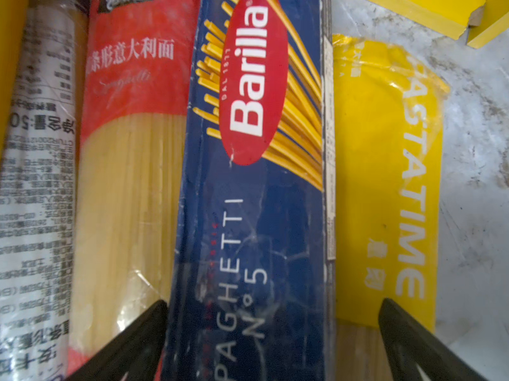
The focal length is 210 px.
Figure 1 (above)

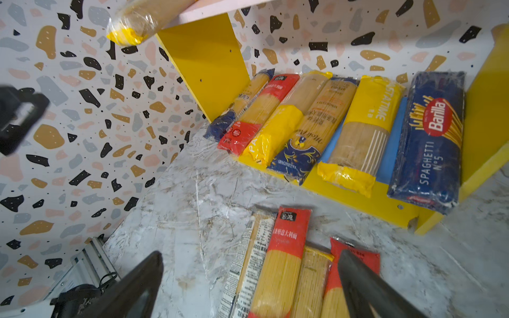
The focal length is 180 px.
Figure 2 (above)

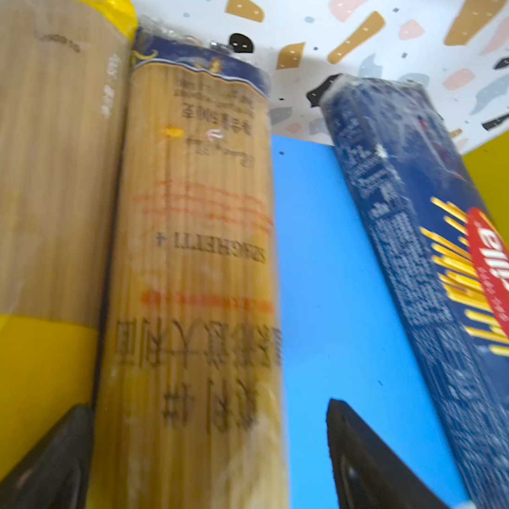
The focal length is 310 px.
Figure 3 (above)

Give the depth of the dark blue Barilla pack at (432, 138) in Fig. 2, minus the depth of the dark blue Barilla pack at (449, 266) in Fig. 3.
9.7 centimetres.

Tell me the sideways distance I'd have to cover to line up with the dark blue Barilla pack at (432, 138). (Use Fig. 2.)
Right 26.7 centimetres.

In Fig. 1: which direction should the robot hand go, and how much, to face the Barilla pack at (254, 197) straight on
Left 0.6 centimetres, up 4.8 centimetres.

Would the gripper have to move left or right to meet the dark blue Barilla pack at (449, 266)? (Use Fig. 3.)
Right.

